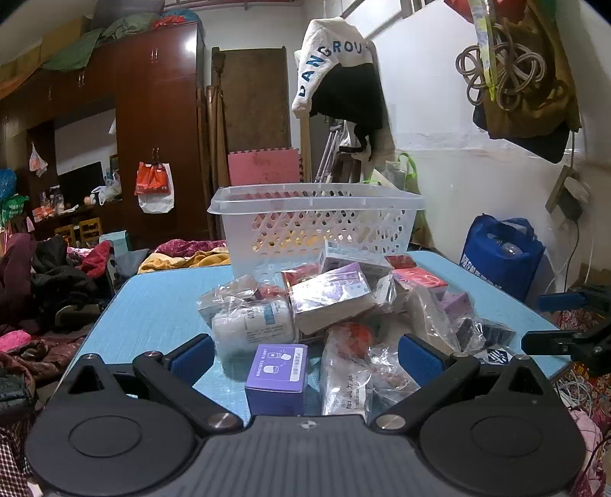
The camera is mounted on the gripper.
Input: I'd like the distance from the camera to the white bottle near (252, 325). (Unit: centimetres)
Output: About 23.8 cm.
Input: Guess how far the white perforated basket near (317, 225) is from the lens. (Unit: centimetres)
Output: About 33.2 cm.
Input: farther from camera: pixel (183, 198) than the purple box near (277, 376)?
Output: Yes.
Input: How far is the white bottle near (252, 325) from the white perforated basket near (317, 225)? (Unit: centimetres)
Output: About 14.9 cm.
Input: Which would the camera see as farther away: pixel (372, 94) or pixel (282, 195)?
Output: Pixel (372, 94).
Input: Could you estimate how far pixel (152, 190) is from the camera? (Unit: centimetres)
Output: About 208.9 cm.
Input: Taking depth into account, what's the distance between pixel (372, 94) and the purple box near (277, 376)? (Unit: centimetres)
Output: About 149.2 cm.
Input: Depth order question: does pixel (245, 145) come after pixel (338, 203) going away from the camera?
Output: Yes.
